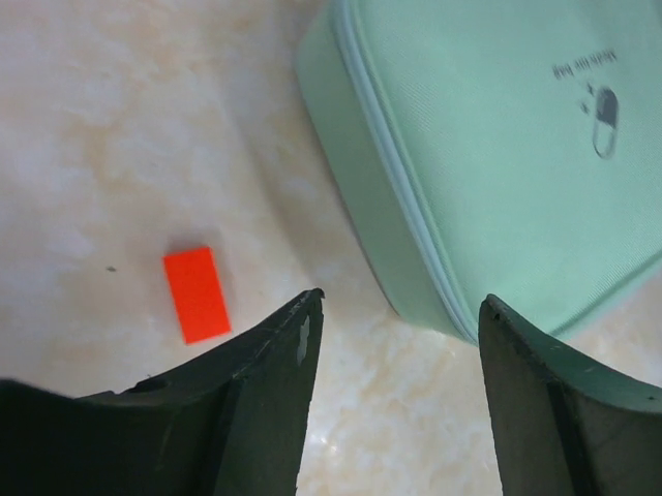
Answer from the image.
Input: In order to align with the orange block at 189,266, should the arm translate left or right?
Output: left
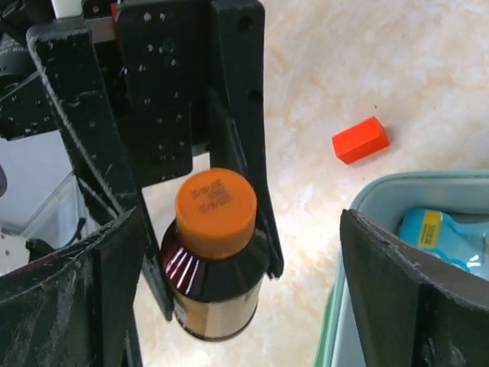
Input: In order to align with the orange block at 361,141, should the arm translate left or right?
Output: right
